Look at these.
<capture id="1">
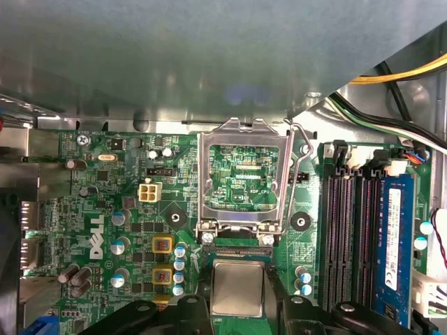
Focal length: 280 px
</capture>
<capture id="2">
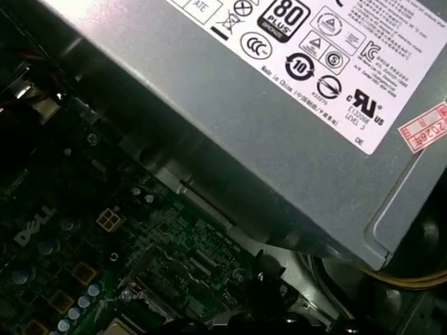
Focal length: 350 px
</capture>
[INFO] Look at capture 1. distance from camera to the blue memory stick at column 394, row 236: 148 millimetres.
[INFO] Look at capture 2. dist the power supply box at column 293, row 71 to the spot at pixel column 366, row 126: 21 millimetres.
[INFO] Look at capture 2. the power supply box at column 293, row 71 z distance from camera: 80 millimetres.
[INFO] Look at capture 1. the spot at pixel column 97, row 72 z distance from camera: 84 millimetres.
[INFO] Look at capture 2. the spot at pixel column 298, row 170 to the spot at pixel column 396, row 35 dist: 44 millimetres.
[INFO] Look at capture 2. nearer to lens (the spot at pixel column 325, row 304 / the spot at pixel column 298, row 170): The spot at pixel column 298, row 170.
